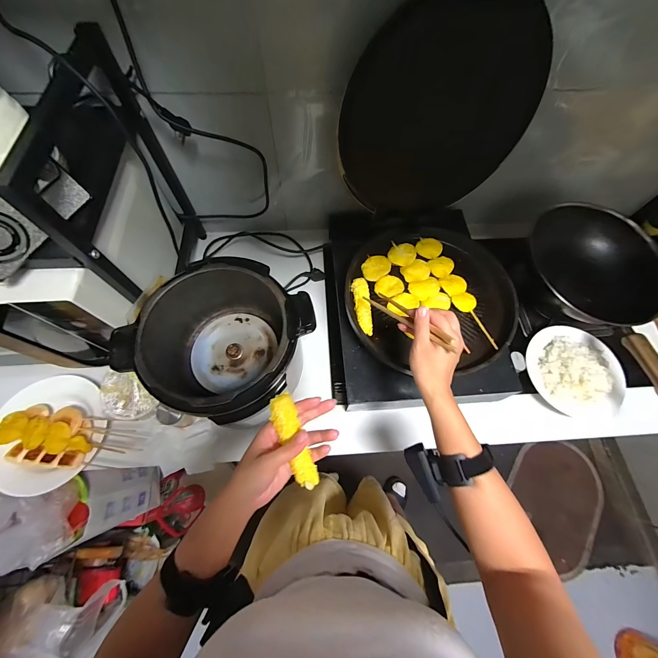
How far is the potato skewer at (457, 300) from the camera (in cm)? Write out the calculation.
Opposite edges: (426, 237), (495, 350)
Real span ≈ 27.1 cm
Span in the image = sqrt((495 - 426)^2 + (350 - 237)^2) = 132 px
Focal length ≈ 290 px
Distance = focal length * real span / span in the image = 290 * 27.1 / 132 = 59.5 cm
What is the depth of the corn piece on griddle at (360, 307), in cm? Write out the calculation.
Opposite edges: (357, 277), (368, 336)
Real span ≈ 11.8 cm
Span in the image = sqrt((368 - 357)^2 + (336 - 277)^2) = 60 px
Distance = focal length * real span / span in the image = 290 * 11.8 / 60 = 57.0 cm
